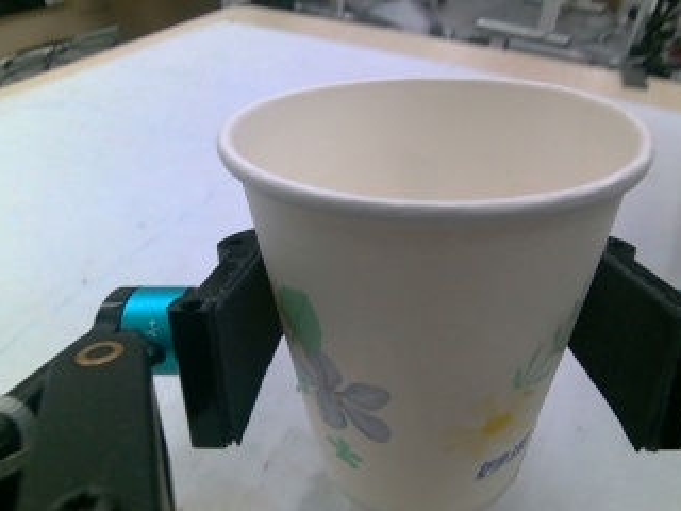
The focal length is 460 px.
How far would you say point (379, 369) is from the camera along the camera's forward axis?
0.232 feet

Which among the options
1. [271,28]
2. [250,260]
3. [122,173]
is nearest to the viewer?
[250,260]

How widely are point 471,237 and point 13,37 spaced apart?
276.7 centimetres

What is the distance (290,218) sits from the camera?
62mm

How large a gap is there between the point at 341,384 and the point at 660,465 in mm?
119

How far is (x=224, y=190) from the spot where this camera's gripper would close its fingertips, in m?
0.159

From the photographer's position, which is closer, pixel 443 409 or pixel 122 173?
pixel 443 409

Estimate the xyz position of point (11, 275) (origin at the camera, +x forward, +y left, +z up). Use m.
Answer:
(0.204, 0.137, -0.008)

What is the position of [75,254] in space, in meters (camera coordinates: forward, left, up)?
(0.212, 0.116, 0.000)

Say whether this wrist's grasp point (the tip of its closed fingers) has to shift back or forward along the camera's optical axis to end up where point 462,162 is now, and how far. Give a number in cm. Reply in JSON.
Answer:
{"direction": "back", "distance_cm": 1.8}

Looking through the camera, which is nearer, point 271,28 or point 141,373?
point 141,373

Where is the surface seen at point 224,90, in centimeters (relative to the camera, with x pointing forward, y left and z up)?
(33.7, 8.2, 11.8)

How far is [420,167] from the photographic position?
0.322ft

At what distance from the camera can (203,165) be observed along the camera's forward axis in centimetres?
26.4

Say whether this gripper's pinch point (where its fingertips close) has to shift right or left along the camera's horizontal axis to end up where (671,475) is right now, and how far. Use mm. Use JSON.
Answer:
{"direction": "right", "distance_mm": 80}

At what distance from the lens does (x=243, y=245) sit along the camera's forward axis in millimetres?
92

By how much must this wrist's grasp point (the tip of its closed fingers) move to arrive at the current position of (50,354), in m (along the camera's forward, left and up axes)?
(0.060, 0.122, -0.028)

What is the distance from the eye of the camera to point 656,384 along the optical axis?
67 mm

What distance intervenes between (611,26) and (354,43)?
8.876ft

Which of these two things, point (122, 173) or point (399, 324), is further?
point (122, 173)

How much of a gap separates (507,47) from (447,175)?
2.309 m

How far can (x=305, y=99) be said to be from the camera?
9.0 centimetres

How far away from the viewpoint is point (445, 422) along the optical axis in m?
0.076

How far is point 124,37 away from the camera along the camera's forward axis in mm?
2341

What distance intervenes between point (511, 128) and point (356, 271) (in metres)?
0.048

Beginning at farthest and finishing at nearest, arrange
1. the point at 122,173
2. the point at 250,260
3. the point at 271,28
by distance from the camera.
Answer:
1. the point at 271,28
2. the point at 122,173
3. the point at 250,260
